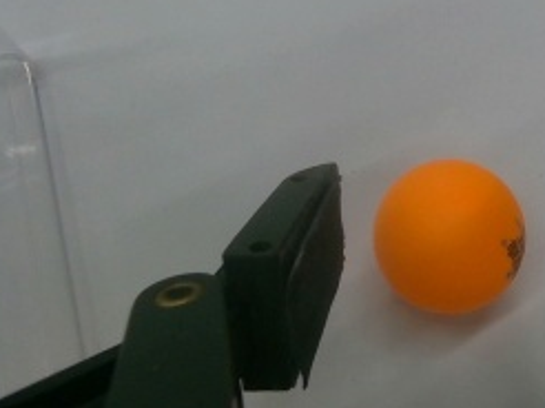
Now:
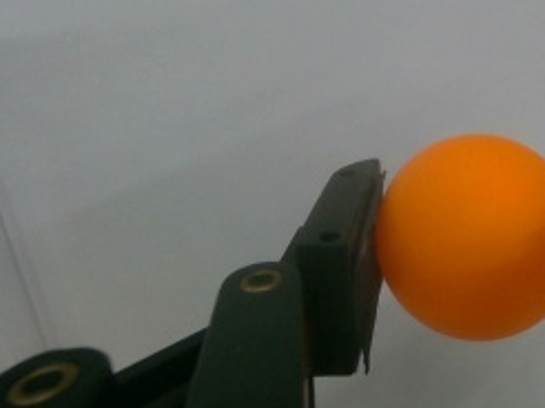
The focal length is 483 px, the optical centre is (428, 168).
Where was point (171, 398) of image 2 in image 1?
on the gripper
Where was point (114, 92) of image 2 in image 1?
[176, 101]
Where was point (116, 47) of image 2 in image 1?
[182, 58]
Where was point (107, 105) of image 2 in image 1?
[168, 114]
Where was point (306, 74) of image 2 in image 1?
[368, 82]
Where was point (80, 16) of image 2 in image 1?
[153, 29]
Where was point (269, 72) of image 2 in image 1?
[329, 80]
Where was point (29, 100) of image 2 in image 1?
[99, 109]
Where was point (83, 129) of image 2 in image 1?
[143, 137]
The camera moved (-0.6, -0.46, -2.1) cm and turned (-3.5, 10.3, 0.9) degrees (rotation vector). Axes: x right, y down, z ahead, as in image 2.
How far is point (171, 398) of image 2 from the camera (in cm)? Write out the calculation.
Match in image 1: it moves with the camera, so can't triangulate
Depth: about 6.2 cm
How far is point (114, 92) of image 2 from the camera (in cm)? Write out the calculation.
Match in image 1: (176, 101)
Lens distortion: small
Corrected for the turn = (176, 101) rotated by (3.5, -10.3, -0.9) degrees = (47, 66)
Disparity in x = 47 - 114 = -67 px
Pixels from centre = 47 - 428 = -381 px
Depth = (focal length * move right - pixels from centre * move ahead) / disparity = (483 * (-0.6) - (-381) * (-2.1)) / (-67) = (-289.8 - 800.1) / (-67) = -1089.9 / (-67) = 16.3 cm
